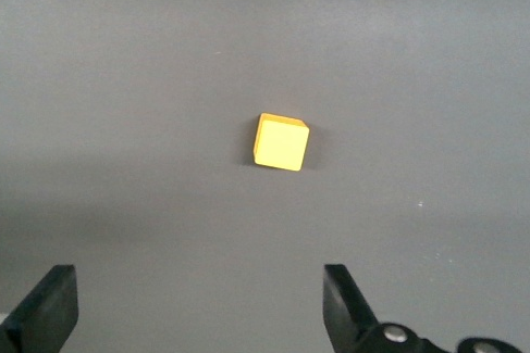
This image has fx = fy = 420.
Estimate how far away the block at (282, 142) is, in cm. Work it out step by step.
Real size ≈ 5.4 cm
Endpoints: (256, 137), (305, 147)
Size in pixels = √((305 − 256)² + (147 − 137)²) = 50 px
Depth = focal length × real size / size in pixels = 420 × 5.4 / 50 = 45.4 cm
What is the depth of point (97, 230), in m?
0.537
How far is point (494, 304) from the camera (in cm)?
54.0
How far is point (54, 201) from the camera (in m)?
0.532
